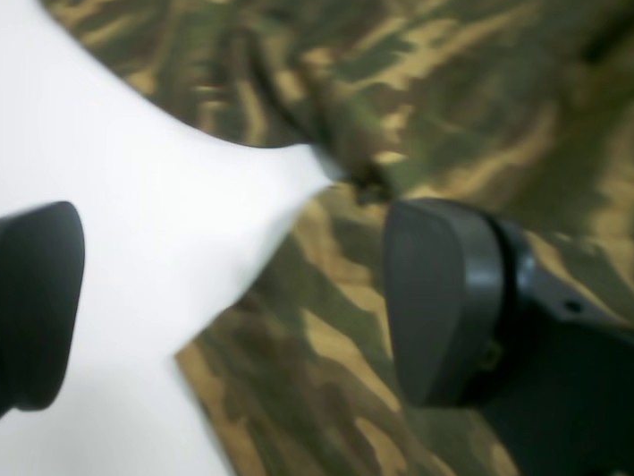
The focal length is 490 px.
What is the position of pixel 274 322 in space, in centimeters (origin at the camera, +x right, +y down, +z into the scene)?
(-1.8, 3.5, 19.8)

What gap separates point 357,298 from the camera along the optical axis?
199 millimetres

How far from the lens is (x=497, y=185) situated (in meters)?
0.223

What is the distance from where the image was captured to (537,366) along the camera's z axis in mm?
76

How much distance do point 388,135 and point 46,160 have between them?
0.185 meters

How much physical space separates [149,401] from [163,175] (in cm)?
11.6

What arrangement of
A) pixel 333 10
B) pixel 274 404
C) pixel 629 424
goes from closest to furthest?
1. pixel 629 424
2. pixel 274 404
3. pixel 333 10

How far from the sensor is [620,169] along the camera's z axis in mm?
214

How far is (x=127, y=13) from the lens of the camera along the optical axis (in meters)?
0.309

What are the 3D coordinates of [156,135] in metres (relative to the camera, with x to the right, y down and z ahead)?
(-0.089, -0.056, 0.260)

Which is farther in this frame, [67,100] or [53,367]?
[67,100]

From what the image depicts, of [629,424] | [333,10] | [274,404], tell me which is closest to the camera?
[629,424]

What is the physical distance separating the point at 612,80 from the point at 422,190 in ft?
0.314

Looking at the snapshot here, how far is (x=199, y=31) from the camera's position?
0.282 m

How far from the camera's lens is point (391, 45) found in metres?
0.250

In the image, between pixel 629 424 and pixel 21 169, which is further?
pixel 21 169

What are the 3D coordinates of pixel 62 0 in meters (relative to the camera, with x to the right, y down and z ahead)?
(-0.180, -0.168, 0.328)

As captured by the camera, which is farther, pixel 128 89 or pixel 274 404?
pixel 128 89

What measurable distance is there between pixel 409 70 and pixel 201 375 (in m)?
0.173

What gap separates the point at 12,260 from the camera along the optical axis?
7.3 cm

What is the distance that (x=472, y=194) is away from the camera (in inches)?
8.73

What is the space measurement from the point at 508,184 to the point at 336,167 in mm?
75

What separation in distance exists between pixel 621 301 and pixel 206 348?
157mm
